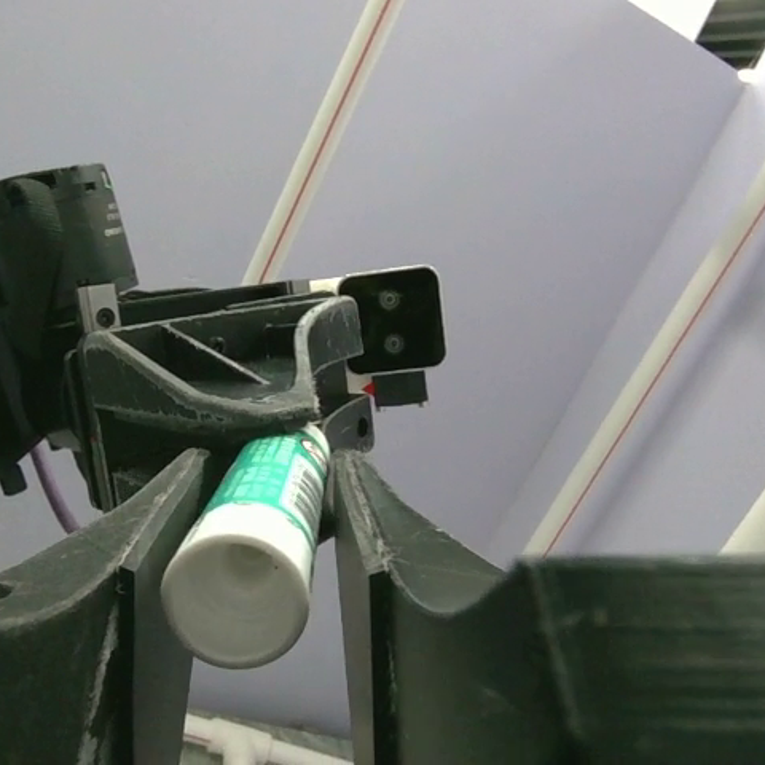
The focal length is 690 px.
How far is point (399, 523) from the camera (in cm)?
9.9
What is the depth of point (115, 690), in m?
0.070
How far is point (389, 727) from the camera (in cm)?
6.2
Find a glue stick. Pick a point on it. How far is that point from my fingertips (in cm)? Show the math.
Where the fingertips would meet: at (274, 466), depth ≈ 14.9 cm
Glue stick: at (239, 572), depth ≈ 9.4 cm
Ahead = object depth - fingertip depth = 9.4 - 14.9 = -5.5 cm
Right of the fingertips ≈ -0.3 cm
Down from the fingertips ≈ 0.8 cm
Total distance = sqrt(ahead^2 + right^2 + down^2) = sqrt((-5.5)^2 + (-0.3)^2 + 0.8^2) = 5.6 cm
